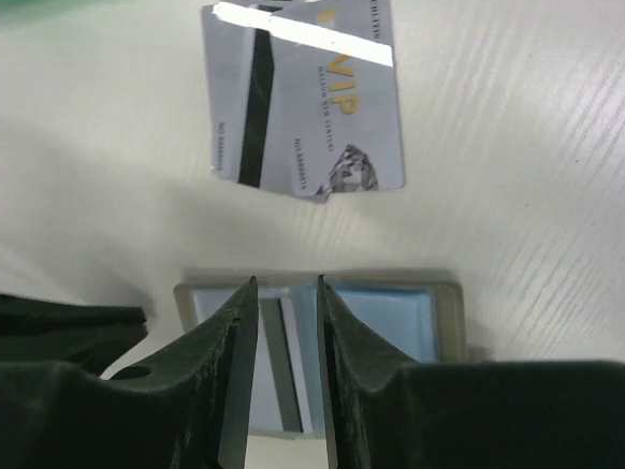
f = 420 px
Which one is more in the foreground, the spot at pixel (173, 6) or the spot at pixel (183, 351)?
The spot at pixel (183, 351)
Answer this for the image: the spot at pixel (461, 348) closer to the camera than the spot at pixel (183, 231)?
Yes
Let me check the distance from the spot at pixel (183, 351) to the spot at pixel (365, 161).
13.6 centimetres
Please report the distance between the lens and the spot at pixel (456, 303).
20.1 centimetres
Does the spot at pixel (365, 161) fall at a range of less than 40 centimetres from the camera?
Yes
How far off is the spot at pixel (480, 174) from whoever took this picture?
18.3 centimetres
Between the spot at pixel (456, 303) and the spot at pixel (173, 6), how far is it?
20.2 centimetres
